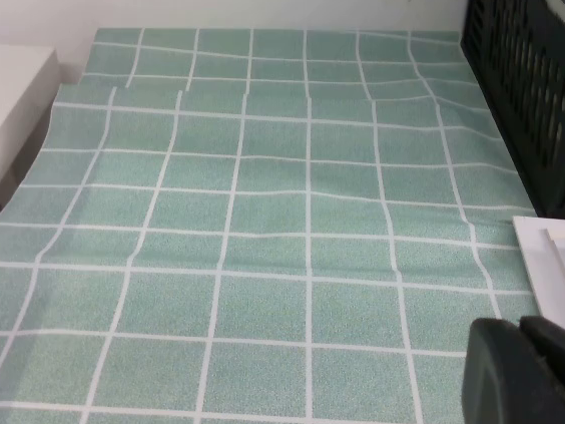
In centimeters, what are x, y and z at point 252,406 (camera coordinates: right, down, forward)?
(-1.4, 9.0, 28.4)

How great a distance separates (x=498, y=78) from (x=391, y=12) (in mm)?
151

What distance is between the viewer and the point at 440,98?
50.3cm

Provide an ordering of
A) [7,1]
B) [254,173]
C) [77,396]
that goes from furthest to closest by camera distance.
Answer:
1. [7,1]
2. [254,173]
3. [77,396]

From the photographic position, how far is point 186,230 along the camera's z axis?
0.38 metres

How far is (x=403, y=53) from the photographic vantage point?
0.57 m

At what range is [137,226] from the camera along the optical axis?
382mm

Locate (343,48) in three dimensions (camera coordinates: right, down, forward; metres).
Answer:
(0.057, -0.154, 0.575)

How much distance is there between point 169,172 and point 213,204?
0.162ft

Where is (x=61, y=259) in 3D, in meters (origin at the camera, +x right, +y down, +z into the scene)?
(-0.128, 0.027, 0.356)

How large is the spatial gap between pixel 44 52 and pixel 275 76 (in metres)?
0.22

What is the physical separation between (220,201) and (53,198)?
0.357 feet

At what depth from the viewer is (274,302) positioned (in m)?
0.33

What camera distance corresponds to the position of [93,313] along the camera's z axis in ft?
1.07

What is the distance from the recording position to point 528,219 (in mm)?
372

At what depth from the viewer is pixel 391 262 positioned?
353mm

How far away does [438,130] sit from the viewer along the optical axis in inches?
18.28

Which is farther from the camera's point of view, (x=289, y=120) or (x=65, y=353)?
(x=289, y=120)

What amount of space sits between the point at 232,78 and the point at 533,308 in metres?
0.32

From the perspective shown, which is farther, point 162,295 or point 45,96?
point 45,96

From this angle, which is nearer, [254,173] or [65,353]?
[65,353]

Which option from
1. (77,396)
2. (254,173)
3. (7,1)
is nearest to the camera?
(77,396)

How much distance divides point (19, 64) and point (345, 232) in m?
0.36
